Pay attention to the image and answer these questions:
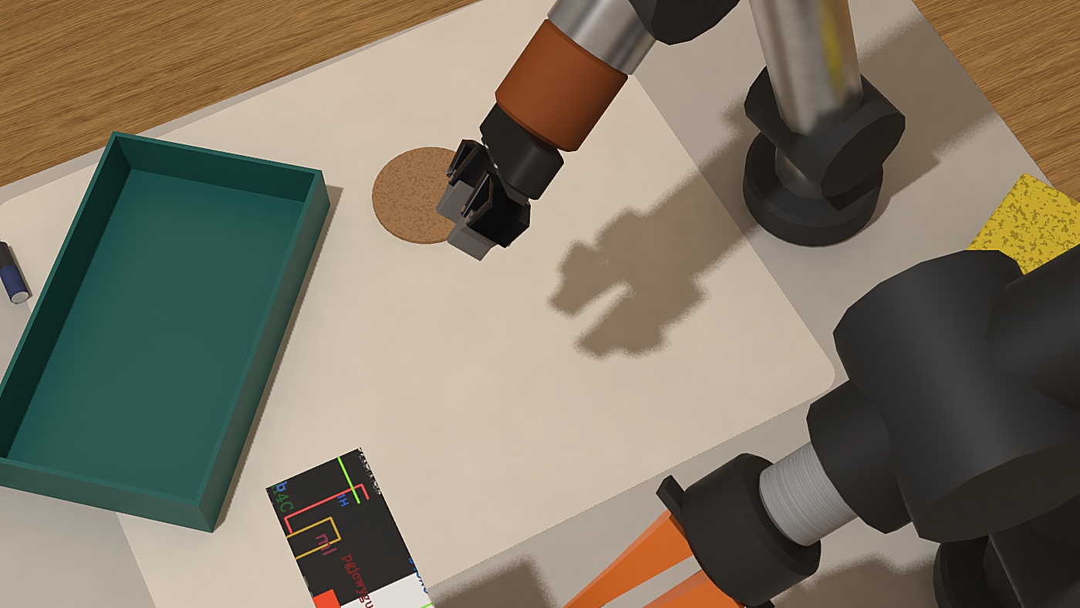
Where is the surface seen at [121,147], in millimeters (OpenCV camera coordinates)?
(-321, -120, 1312)

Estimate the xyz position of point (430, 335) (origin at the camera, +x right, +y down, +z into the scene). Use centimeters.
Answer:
(-8.1, 2.3, 125.8)

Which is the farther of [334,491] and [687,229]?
[687,229]

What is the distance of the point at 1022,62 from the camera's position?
2515 mm

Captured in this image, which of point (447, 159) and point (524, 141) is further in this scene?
point (447, 159)

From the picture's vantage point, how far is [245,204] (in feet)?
4.32

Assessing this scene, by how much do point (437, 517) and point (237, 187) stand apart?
31.8 cm

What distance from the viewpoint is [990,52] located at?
252.6cm

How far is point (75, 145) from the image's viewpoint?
2.50 m

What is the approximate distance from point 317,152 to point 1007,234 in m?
0.53

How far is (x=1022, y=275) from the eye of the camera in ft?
2.76

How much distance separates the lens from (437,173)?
4.345ft

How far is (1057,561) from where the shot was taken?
0.99 meters

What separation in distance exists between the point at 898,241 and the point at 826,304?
7.9cm

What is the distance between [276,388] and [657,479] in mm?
284

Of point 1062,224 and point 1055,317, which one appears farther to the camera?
point 1062,224

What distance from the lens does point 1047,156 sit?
2.43m
